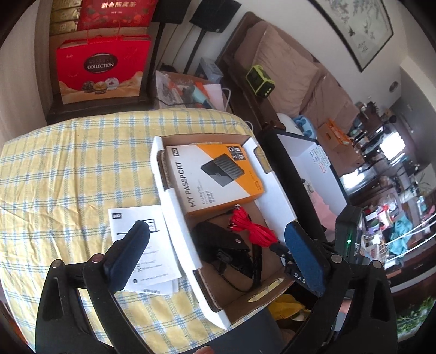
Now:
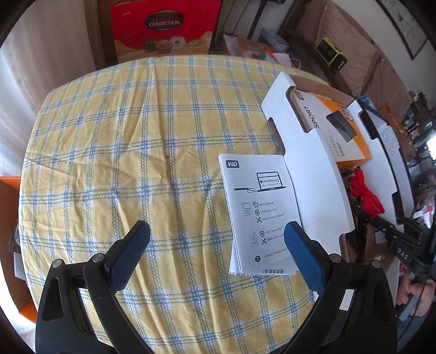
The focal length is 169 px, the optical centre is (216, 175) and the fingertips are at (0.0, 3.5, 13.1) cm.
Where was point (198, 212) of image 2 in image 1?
[98, 249]
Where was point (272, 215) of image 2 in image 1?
[146, 252]
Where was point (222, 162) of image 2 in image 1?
[110, 215]
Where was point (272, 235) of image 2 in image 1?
[146, 266]
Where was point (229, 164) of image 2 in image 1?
[114, 216]
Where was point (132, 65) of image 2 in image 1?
[60, 128]
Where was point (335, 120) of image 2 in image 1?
[213, 167]
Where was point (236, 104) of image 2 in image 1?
[129, 163]
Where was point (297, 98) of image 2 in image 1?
[172, 155]
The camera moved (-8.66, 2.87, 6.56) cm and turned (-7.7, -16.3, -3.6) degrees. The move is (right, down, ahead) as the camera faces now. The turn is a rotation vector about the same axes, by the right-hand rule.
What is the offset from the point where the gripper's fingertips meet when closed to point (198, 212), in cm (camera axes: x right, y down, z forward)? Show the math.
In image 1: (98, 249)
Lens distortion: too large to triangulate
Depth ≈ 14.0 cm
Right of the camera = (x - centre x) × depth / focal length = (198 - 216) × 14.0 / 169 = -1.5 cm
Down from the camera = (y - centre y) × depth / focal length = (212 - 175) × 14.0 / 169 = 3.1 cm
From the fingertips = (right, down, depth) - fingertips = (-1.5, 3.1, 14.0) - (0.0, 3.5, 13.1) = (-1.5, -0.4, 0.9) cm
Between the fingers? maybe
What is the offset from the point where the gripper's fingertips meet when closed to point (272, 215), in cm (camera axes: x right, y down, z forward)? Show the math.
In image 1: (146, 252)
Lens distortion: too large to triangulate
Depth ≈ 14.5 cm
Right of the camera ≈ 5.1 cm
Down from the camera ≈ 3.7 cm
From the fingertips = (right, down, depth) - fingertips = (5.1, 3.7, 14.5) - (0.0, 3.5, 13.1) = (5.1, 0.2, 1.4) cm
Between the fingers? no
